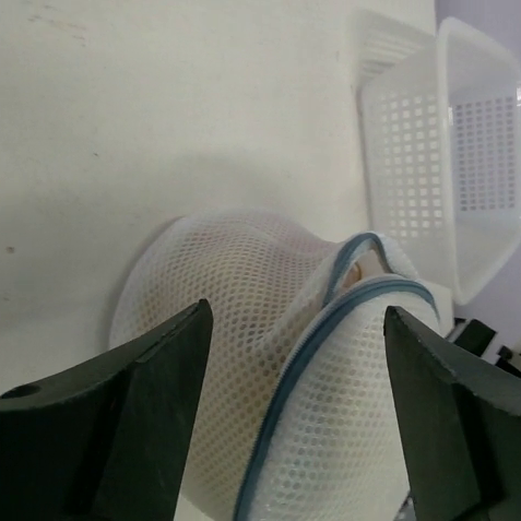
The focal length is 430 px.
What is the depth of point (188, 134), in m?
0.28
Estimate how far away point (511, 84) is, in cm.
60.7
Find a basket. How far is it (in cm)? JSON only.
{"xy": [442, 114], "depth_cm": 35.7}
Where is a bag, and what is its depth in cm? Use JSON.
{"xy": [297, 441], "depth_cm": 15.2}
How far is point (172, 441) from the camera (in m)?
0.11
